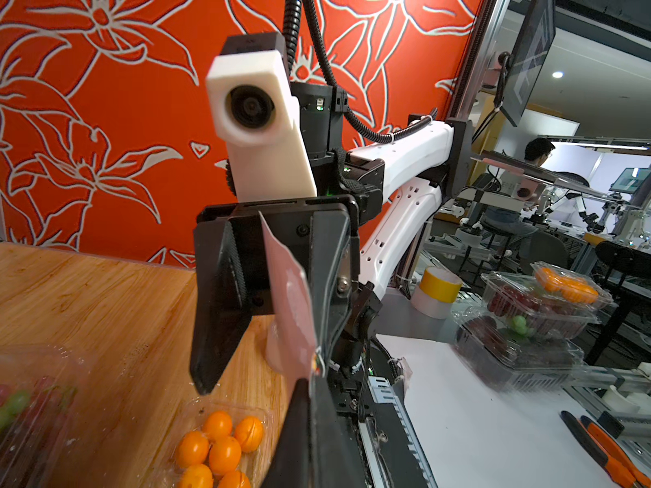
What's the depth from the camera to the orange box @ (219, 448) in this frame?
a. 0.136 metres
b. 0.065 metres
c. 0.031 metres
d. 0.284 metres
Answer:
d.
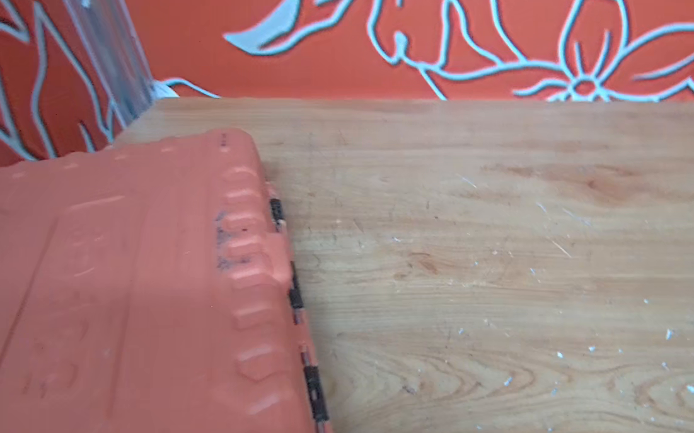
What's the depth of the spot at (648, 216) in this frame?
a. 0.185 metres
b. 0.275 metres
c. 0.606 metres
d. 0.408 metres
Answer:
b.
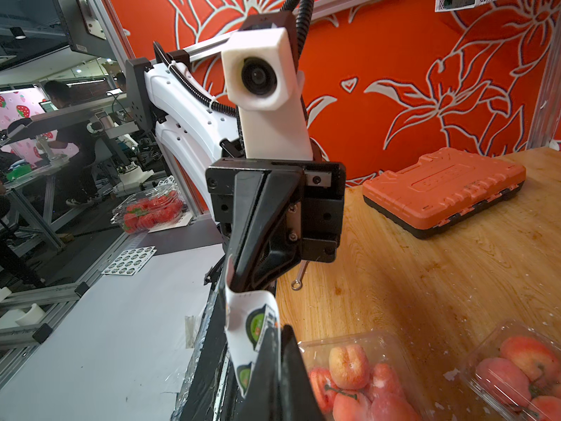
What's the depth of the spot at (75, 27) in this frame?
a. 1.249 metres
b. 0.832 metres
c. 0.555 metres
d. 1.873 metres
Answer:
c.
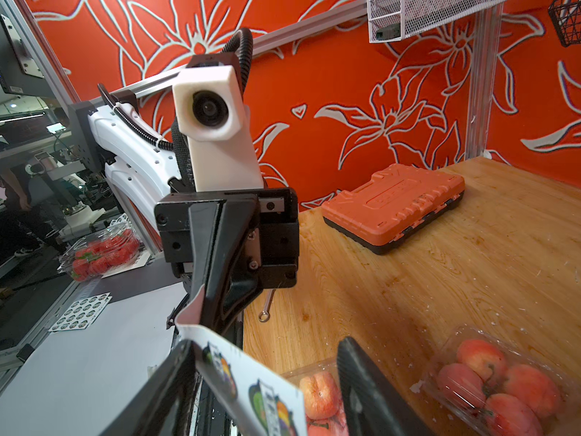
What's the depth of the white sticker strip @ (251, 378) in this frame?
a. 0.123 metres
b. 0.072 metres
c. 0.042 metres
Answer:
b.
